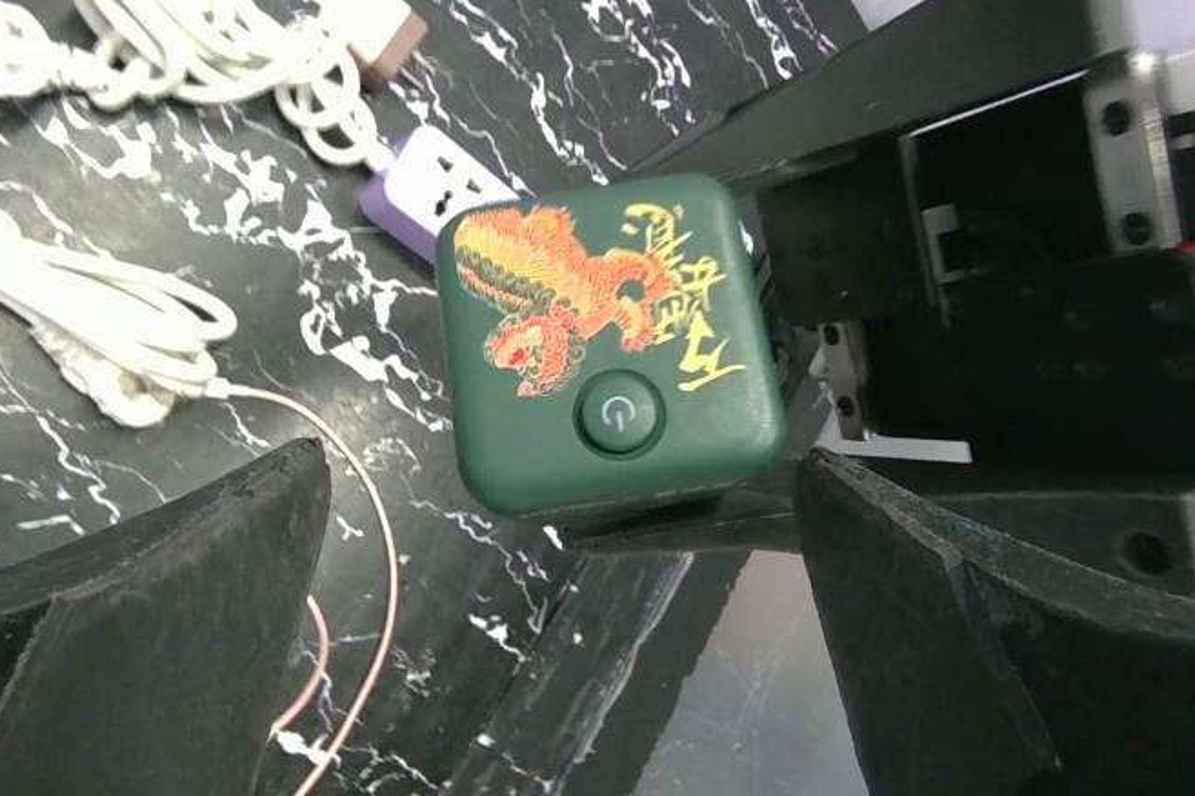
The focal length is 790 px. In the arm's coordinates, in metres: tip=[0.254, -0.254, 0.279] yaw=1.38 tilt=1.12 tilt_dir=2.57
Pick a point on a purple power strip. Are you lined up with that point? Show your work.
Purple power strip: at (433, 182)
Spot straight below the gripper: (558, 460)
Offset right in the image ≈ 0.085 m (measured parallel to the ground, though from here the point appears left of the landing spot)
Offset up in the image ≈ 0.136 m
Image right, in the arm's axes = (cos(yaw), sin(yaw)) = (cos(1.38), sin(1.38)) = (0.190, 0.982)
Image up, in the arm's axes = (-sin(yaw), cos(yaw)) = (-0.982, 0.190)
Move = offset right × image right + offset up × image up = 0.085 × (0.190, 0.982) + 0.136 × (-0.982, 0.190) = (-0.117, 0.109) m
Goal = tip + move = (0.254, -0.254) + (-0.117, 0.109) = (0.137, -0.145) m
Distance to move = √((-0.117)² + 0.109²) = 0.160 m
Lined up (within 0.02 m)? 0.160 ≥ 0.02, so no
